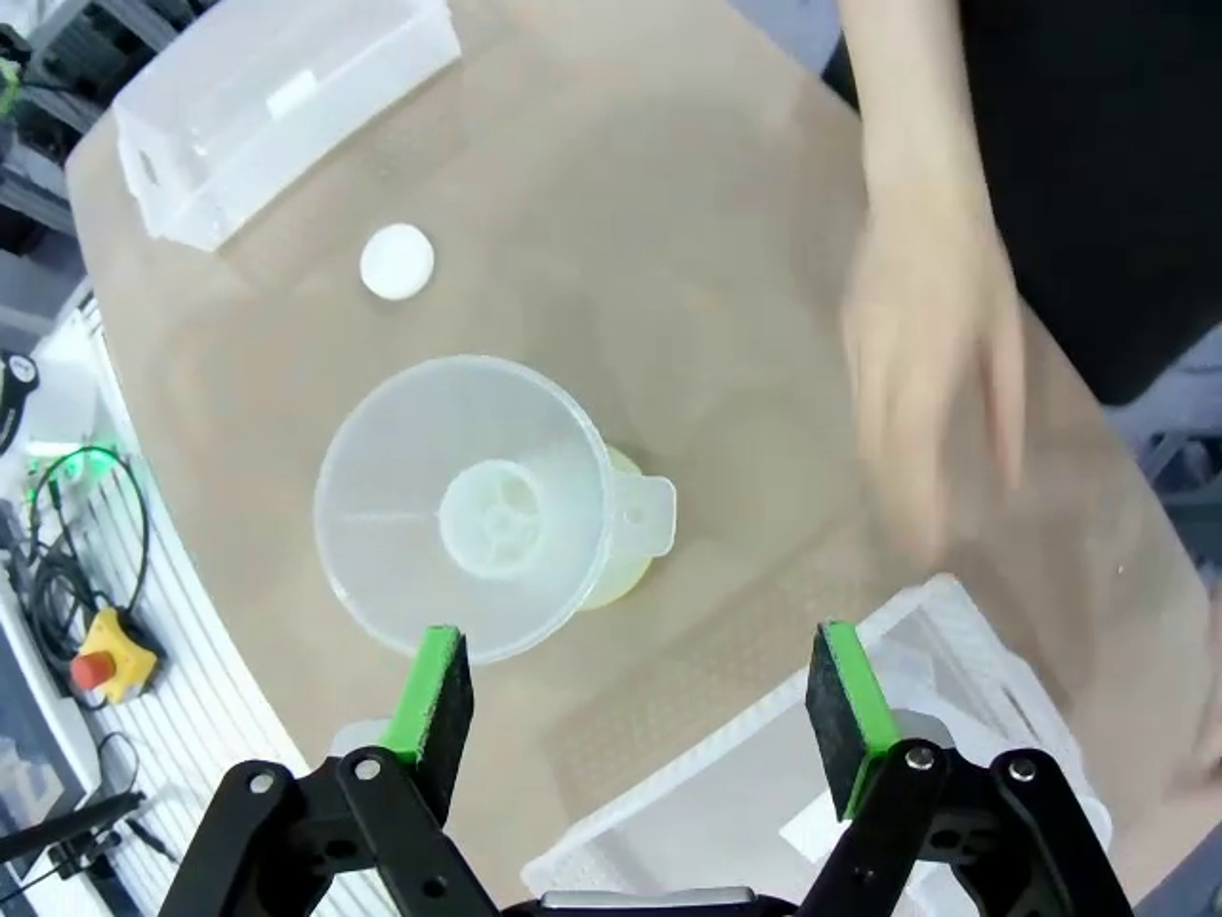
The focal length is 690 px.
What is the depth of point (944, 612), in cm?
34.5
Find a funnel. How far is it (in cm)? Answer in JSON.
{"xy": [480, 512], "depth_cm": 26.9}
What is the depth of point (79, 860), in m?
0.57
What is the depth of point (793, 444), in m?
0.42
